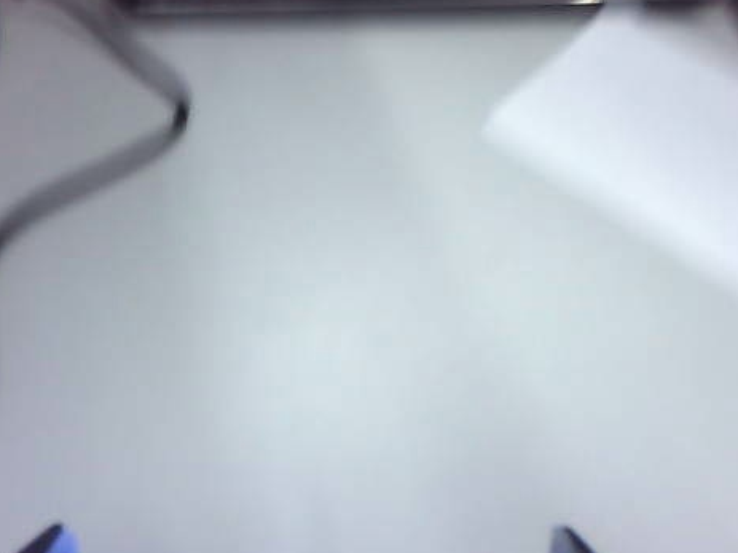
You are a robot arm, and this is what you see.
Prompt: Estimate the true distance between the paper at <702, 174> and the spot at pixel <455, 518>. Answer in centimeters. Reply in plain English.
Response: ~25.3 centimetres

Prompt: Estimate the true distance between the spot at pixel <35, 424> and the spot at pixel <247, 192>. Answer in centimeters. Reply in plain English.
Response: ~11.6 centimetres

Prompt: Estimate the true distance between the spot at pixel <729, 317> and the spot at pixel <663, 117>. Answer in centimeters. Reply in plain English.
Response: ~14.6 centimetres

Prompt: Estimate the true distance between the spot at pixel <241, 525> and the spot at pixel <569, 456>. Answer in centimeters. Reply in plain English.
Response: ~10.9 centimetres

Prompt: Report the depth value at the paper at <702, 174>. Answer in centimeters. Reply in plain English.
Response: Estimated at 37.8 centimetres.

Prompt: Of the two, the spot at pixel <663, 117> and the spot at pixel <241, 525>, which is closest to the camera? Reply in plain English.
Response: The spot at pixel <241, 525> sits closer.

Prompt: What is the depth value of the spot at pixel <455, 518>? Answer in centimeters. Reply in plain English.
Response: Close to 21.6 centimetres.

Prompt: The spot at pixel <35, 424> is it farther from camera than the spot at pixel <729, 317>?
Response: No

